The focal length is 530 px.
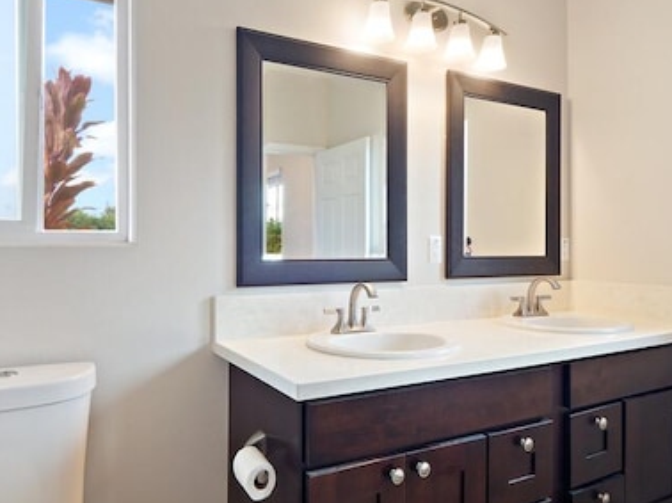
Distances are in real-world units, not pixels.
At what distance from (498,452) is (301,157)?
111cm

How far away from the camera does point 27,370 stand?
1.30m

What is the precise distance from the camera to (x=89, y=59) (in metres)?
1.57

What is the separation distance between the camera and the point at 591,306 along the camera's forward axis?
8.23 feet

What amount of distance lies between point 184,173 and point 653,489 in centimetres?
201

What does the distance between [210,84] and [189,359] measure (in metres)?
0.87

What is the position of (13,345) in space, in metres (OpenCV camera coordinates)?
(-0.87, 0.25, 1.34)

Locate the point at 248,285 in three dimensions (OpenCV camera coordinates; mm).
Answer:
(-293, 112, 1706)

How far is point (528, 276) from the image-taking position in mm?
2444

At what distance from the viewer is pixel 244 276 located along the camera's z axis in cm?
169

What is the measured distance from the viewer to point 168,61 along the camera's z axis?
1.58 metres

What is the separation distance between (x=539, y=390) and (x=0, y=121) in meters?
1.76

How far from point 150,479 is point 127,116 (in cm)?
110

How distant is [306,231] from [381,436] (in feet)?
2.54

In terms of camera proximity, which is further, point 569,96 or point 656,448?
point 569,96

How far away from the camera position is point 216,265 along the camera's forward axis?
1.66 meters

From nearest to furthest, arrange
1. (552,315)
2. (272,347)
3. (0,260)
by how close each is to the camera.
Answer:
(0,260)
(272,347)
(552,315)

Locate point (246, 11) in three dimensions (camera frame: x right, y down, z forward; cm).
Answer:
(-30, -78, 172)

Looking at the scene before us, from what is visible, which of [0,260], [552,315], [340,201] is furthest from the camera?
[552,315]

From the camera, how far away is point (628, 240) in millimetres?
2380

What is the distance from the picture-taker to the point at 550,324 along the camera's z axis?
7.20 ft

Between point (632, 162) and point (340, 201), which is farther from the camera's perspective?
point (632, 162)

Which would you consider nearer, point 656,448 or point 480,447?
point 480,447
